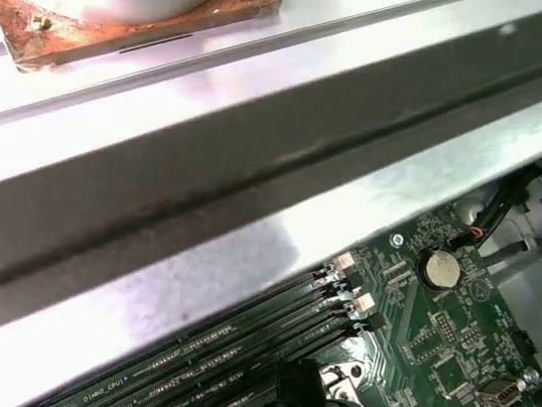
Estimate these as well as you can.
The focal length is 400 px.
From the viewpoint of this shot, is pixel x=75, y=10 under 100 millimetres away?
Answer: No.
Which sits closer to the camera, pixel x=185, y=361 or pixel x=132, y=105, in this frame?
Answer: Pixel x=185, y=361.
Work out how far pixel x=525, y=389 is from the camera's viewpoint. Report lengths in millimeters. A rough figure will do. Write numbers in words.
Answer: Two hundred one millimetres.
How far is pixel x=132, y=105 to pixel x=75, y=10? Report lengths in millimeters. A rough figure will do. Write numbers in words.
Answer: Fifty-six millimetres.
